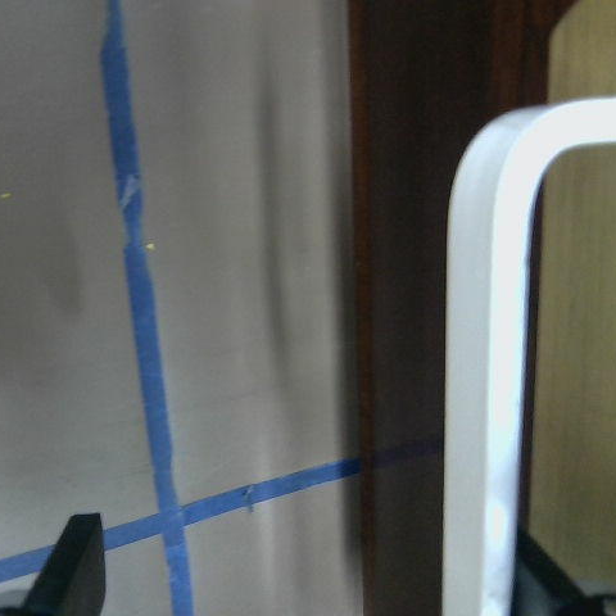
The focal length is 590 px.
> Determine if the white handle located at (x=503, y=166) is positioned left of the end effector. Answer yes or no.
No
